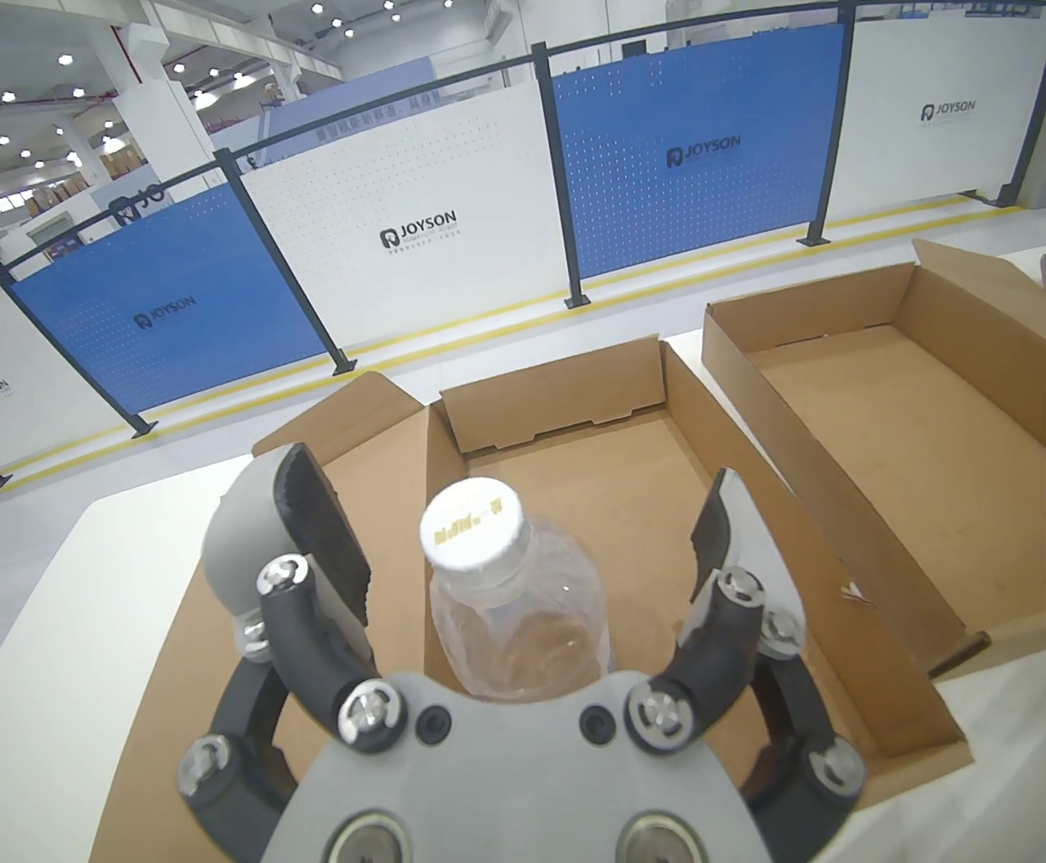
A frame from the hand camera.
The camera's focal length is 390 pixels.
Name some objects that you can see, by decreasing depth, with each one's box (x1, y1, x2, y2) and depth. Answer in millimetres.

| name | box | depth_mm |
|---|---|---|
| white barrier panel | [89, 163, 174, 217] | 2095 |
| blue barrier panel | [14, 185, 324, 413] | 2040 |
| blue barrier panel | [256, 57, 440, 166] | 2036 |
| white barrier panel | [244, 82, 569, 346] | 1962 |
| blue barrier panel | [555, 25, 843, 277] | 1879 |
| brown cardboard box | [92, 338, 972, 863] | 350 |

